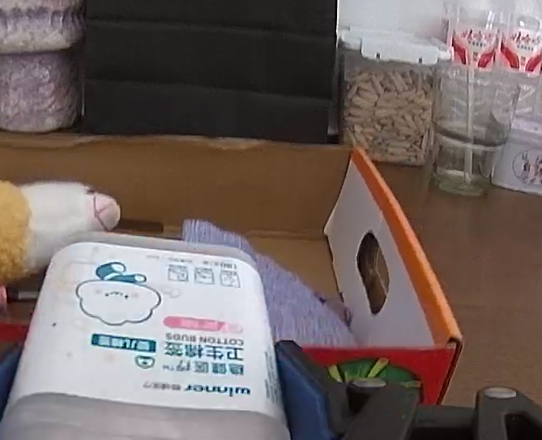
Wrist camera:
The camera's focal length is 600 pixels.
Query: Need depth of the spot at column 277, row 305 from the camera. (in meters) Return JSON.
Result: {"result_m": 0.30}
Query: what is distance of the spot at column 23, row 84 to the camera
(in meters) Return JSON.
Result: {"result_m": 0.60}
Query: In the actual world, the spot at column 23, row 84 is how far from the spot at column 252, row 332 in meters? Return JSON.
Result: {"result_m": 0.56}
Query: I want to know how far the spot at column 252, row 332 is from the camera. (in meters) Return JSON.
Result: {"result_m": 0.13}
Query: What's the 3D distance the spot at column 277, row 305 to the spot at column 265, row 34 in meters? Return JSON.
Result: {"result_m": 0.34}
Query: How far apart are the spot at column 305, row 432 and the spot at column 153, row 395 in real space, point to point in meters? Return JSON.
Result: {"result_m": 0.03}
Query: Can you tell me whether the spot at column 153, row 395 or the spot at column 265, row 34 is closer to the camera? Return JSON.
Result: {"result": "spot at column 153, row 395"}
